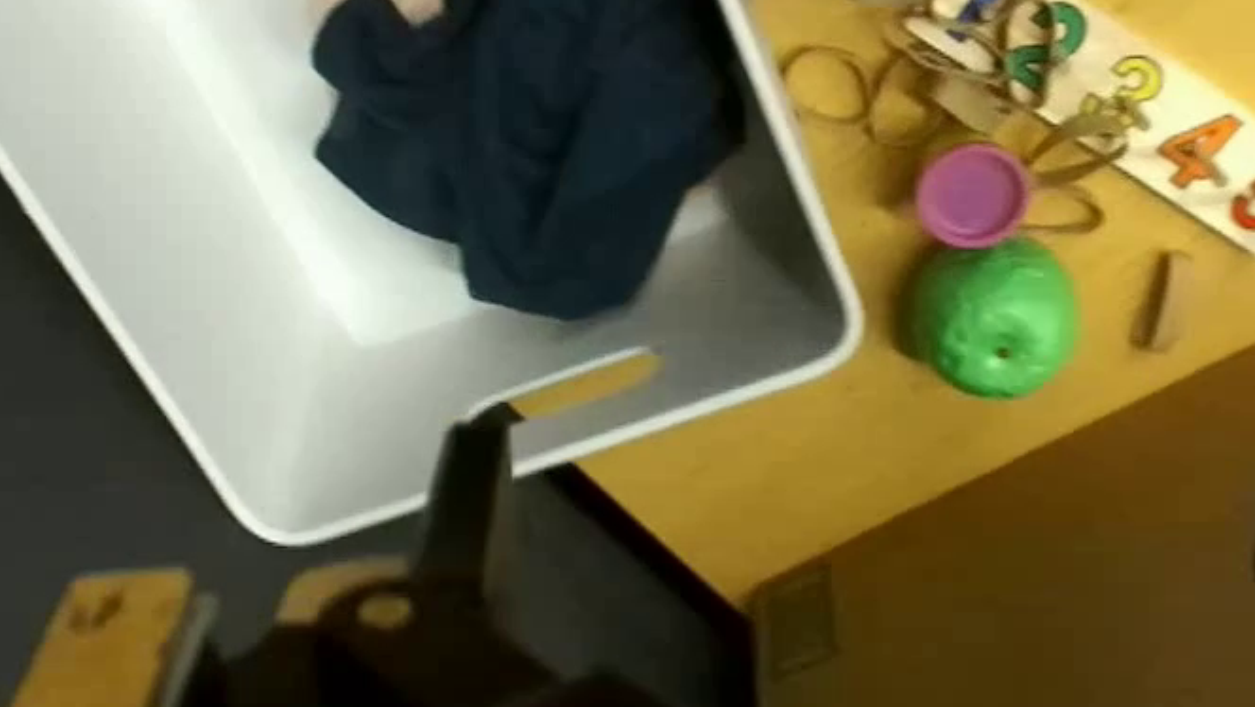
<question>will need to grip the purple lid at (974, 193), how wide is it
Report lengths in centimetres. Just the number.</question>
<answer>5.2</answer>
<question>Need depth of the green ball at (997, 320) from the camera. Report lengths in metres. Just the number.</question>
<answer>0.641</answer>
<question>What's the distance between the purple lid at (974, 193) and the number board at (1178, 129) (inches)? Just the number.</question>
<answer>4.3</answer>
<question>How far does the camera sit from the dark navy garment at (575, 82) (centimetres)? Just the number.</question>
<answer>52.9</answer>
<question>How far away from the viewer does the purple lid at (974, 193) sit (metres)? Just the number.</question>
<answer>0.631</answer>
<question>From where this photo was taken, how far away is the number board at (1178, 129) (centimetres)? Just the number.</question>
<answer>65.6</answer>
